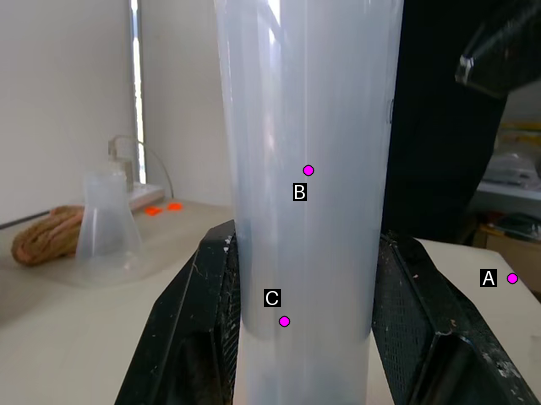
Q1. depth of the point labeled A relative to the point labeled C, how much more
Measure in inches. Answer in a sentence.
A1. From the viewpoint, the point labeled A is farther than the point labeled C by approximately 17.2 inches.

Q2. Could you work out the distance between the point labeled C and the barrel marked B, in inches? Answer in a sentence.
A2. A straight line from the point labeled C to the barrel marked B would be 1.5 inches long.

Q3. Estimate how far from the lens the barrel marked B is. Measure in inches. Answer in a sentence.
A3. From the lens, the barrel marked B is about 2.7 inches away.

